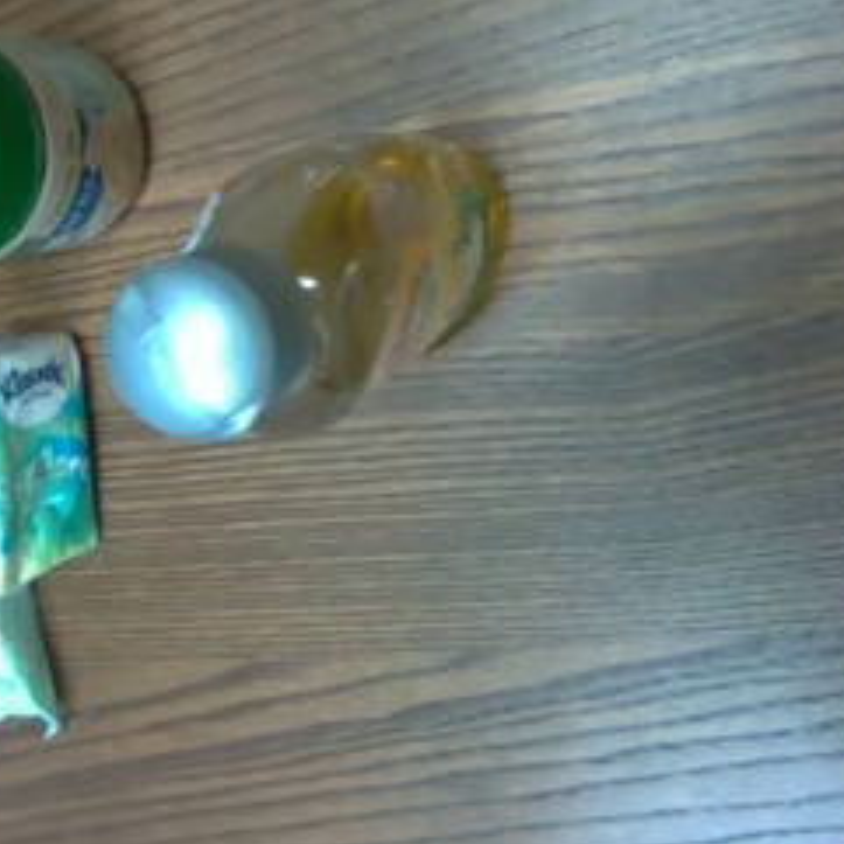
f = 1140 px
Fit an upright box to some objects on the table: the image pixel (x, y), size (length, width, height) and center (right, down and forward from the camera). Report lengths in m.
- clear bottle: [327, 267], [0.048, 0.035, 0.166], [-0.010, -0.038, 0.254] m

